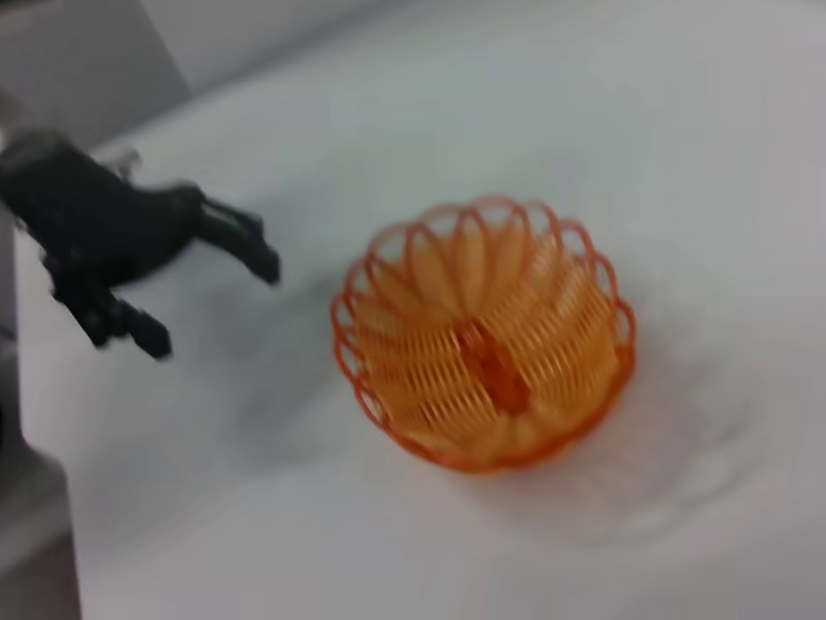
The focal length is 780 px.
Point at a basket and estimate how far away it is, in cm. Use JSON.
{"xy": [485, 330], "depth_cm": 38.9}
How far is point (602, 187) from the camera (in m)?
0.463
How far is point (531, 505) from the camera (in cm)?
31.7
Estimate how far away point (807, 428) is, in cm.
30.1
